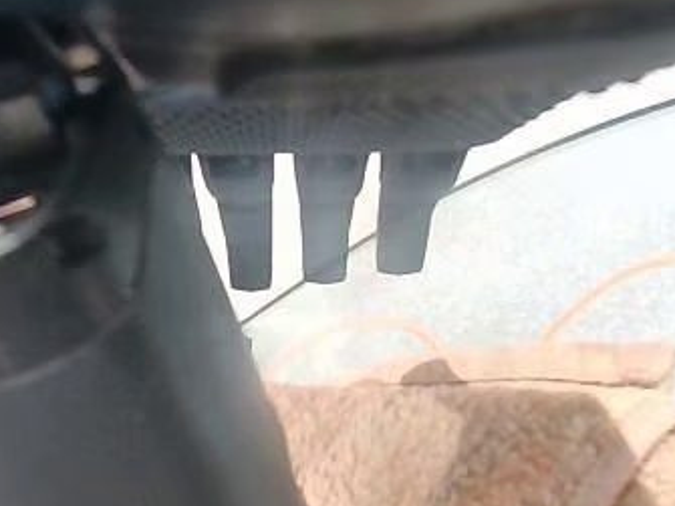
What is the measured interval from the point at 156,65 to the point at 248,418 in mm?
43

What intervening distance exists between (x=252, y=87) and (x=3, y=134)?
0.024 m

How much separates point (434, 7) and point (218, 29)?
0.018m

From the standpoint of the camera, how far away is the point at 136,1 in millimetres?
51

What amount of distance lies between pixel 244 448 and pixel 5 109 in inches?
1.85

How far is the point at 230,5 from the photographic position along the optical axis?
5.2 cm

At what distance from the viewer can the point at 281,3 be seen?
0.052 m

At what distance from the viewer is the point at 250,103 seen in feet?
0.209

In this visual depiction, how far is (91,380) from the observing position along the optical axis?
2.34 inches

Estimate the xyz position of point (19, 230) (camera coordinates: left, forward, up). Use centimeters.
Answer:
(3.0, 5.4, 0.2)

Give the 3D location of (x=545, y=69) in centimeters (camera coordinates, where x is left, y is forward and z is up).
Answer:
(-1.9, 6.1, 1.7)

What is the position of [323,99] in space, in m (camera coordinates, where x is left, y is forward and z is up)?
(0.002, 0.064, 0.015)

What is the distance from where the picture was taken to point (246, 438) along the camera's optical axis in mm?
75

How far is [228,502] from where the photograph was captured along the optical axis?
0.237ft

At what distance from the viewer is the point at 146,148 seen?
0.210ft

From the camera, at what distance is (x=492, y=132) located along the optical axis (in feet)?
0.237

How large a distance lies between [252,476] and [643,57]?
0.062m
